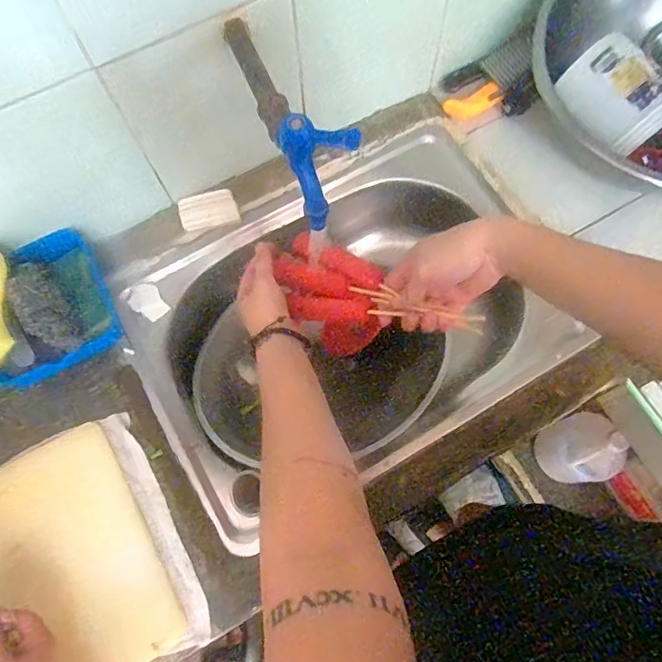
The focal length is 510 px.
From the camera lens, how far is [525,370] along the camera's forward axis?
0.639 meters

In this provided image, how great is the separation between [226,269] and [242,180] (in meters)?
0.122

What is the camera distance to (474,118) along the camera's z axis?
721 mm

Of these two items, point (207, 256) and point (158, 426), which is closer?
point (158, 426)

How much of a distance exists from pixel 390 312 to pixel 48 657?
43.9cm

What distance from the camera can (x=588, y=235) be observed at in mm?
692

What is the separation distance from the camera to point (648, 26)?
716mm

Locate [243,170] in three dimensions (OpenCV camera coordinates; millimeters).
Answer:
(-117, -215, 679)

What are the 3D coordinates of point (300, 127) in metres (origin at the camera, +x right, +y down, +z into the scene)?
(-0.024, -0.163, 0.406)

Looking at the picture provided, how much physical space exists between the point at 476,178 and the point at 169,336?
18.36 inches

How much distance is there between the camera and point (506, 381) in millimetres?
649

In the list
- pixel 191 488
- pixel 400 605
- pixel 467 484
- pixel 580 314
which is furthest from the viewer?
pixel 467 484

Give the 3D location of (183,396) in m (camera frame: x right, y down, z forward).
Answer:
(-0.184, 0.082, 0.634)

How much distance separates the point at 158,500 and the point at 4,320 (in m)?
0.254

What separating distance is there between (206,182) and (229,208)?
0.046m

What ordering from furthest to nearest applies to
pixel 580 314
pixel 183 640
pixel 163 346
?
pixel 163 346 > pixel 183 640 > pixel 580 314

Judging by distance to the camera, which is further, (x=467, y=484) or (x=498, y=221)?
(x=467, y=484)

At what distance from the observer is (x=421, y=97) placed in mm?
746

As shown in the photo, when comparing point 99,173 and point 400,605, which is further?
point 99,173

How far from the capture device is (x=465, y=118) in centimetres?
72.3

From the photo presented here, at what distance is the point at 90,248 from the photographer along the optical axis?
628mm

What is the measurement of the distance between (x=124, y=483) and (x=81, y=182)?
1.154 ft

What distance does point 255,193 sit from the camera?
0.700m
